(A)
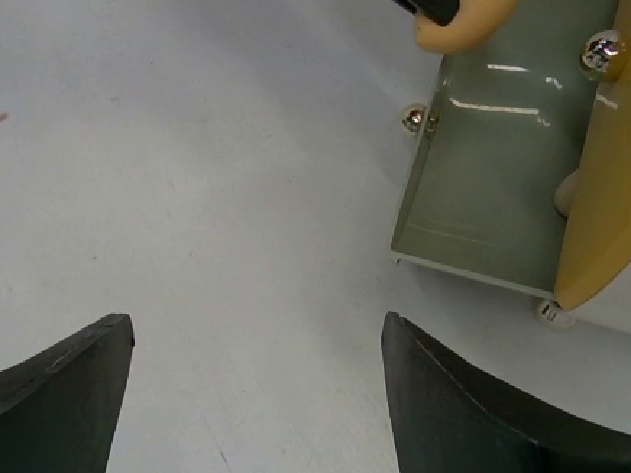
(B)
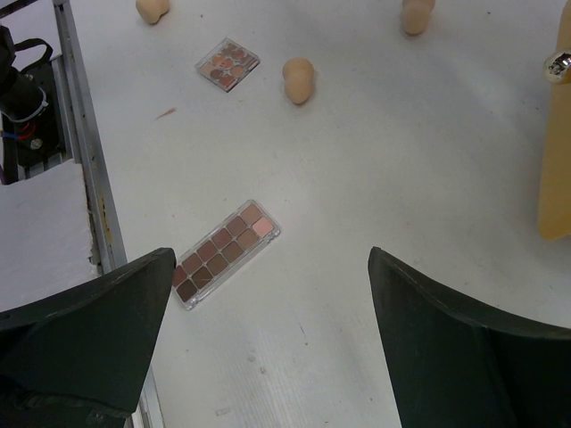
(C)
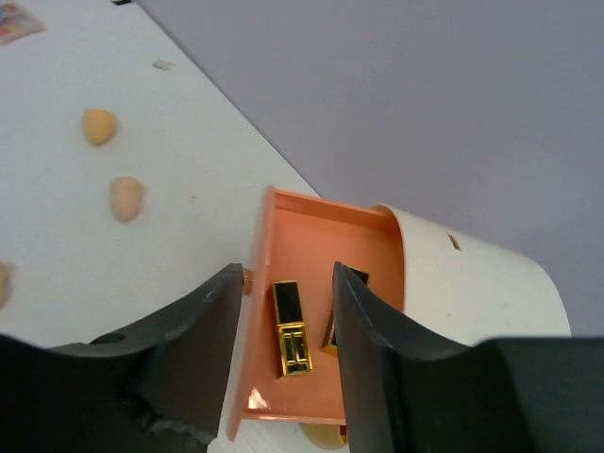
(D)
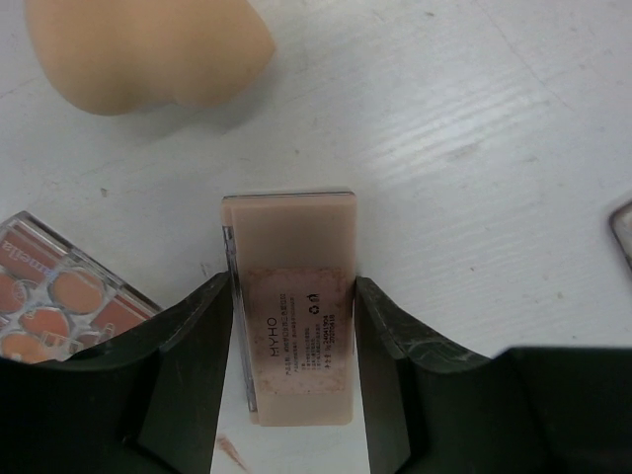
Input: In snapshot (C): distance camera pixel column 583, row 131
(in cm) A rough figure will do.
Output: The camera is 31 centimeters from pixel column 583, row 131.
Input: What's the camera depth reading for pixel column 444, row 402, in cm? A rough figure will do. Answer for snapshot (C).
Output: 5 centimeters.
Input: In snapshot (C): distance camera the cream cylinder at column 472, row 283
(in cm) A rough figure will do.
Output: Its depth is about 30 centimeters.
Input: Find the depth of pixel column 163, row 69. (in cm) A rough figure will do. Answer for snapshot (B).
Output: Estimated at 52 centimeters.
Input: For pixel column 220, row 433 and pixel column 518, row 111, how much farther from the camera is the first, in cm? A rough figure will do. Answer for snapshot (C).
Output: About 7 centimeters.
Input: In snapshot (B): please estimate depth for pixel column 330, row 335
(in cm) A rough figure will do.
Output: Roughly 33 centimeters.
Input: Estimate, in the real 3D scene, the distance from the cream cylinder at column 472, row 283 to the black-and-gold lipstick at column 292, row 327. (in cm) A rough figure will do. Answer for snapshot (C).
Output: Estimated: 15 centimeters.
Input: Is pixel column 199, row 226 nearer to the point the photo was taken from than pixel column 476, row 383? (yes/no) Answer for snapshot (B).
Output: no
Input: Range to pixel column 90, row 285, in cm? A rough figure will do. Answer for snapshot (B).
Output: 10 centimeters.
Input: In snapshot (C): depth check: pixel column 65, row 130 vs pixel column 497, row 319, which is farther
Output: My answer is pixel column 65, row 130.
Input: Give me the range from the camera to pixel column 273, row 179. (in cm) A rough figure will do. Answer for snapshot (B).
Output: That's 41 centimeters.
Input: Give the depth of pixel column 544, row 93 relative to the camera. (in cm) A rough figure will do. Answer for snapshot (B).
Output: The camera is 38 centimeters from pixel column 544, row 93.
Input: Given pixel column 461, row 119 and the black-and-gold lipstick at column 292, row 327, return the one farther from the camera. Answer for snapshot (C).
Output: Pixel column 461, row 119 is deeper.
